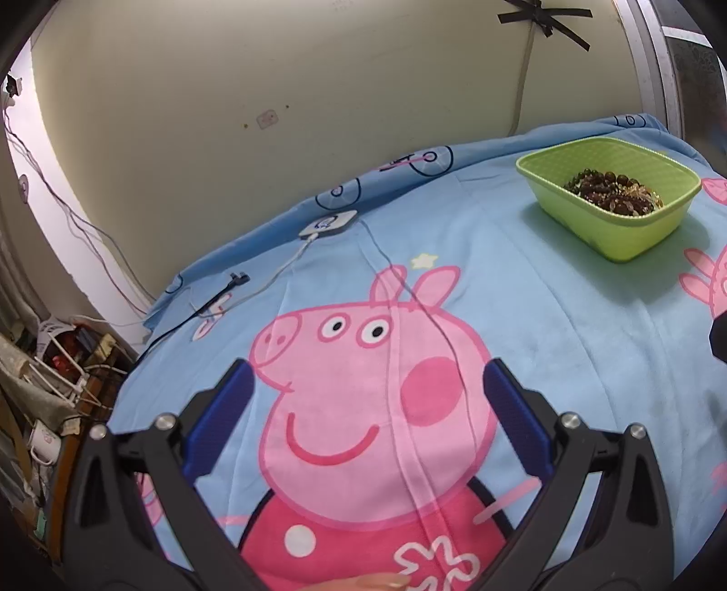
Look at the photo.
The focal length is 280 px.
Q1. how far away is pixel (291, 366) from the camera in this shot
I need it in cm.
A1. 23.8 centimetres

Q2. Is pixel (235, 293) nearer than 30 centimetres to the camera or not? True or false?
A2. false

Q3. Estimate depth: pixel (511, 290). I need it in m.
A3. 0.196 metres

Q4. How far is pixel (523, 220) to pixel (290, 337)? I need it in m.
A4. 0.267 metres

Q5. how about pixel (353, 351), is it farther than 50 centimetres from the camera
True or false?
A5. false

